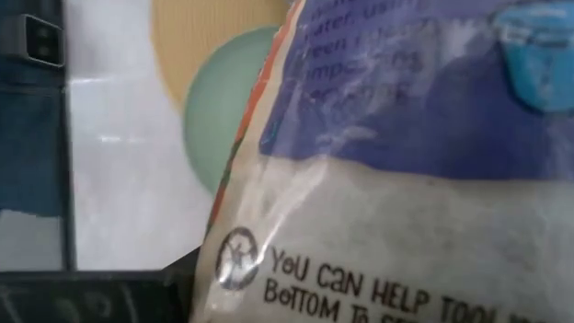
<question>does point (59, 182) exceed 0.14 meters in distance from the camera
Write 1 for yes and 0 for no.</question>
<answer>1</answer>
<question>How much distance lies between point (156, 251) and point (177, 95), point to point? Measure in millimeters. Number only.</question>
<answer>176</answer>
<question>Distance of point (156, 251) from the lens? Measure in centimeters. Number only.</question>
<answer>33.6</answer>
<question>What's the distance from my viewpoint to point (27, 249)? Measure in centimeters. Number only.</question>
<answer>34.0</answer>
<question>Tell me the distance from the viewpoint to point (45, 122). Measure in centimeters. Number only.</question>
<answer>32.7</answer>
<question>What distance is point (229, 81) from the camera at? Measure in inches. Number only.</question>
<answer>11.9</answer>
